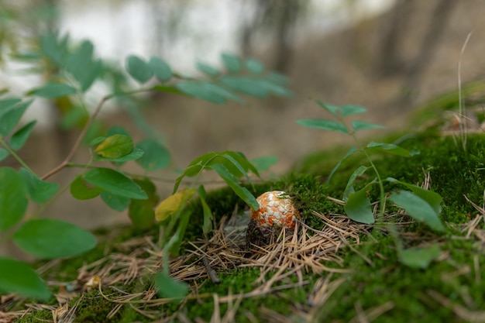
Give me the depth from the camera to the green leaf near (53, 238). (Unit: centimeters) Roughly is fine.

It's roughly 28 centimeters from the lens.

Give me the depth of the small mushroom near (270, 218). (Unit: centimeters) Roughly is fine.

It's roughly 36 centimeters from the lens.

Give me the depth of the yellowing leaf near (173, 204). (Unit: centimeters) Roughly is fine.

It's roughly 36 centimeters from the lens.

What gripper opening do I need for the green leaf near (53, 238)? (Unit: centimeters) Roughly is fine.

About 2 centimeters across.

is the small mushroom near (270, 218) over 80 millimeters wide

no

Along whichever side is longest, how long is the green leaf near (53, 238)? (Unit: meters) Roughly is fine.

About 0.05 meters, I think.

